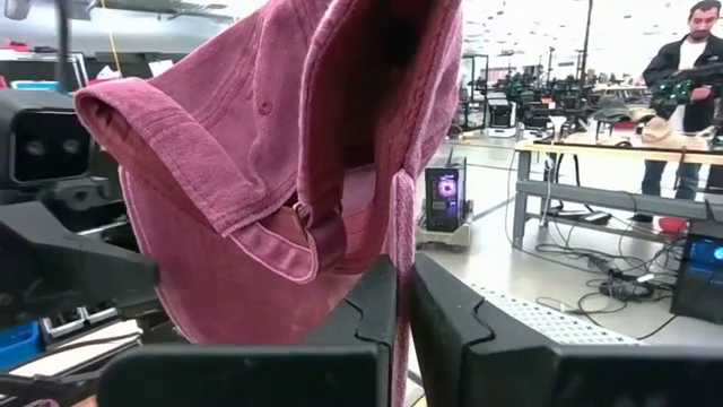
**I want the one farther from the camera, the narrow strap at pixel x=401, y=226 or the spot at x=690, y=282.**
the spot at x=690, y=282

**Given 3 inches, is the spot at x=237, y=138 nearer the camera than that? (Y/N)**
N

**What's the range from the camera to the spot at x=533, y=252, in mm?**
Approximately 2753 millimetres.

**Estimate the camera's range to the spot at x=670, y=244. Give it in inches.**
It's 87.5 inches away.

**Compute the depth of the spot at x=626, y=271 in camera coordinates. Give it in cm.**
231.9 centimetres, roughly.

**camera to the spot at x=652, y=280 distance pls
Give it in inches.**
83.7 inches, roughly.

